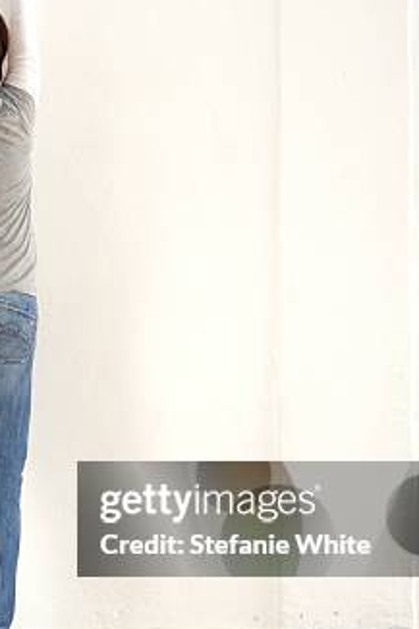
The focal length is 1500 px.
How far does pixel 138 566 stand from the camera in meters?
4.05

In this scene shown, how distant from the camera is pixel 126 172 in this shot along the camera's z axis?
4083 mm

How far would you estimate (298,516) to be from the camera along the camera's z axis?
161 inches

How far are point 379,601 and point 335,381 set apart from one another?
607 millimetres

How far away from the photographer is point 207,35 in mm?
4095

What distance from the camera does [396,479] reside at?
13.4ft

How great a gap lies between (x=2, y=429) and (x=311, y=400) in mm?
848

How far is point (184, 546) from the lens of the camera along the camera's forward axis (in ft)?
13.4

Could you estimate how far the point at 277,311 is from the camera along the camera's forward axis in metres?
4.09

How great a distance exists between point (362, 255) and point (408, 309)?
7.6 inches

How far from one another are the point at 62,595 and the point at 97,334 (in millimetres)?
713

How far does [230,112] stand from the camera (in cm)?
410

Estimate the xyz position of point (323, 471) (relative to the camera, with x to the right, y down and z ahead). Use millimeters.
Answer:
(308, 426, 4055)

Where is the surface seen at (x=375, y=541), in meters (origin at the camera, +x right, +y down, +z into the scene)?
(0.45, 0.62, 4.10)

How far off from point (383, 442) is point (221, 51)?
3.80ft

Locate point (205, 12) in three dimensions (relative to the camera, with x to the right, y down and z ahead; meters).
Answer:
(-0.01, -0.83, 4.10)

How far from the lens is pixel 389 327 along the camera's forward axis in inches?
161

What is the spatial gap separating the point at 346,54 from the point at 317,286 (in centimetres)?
64
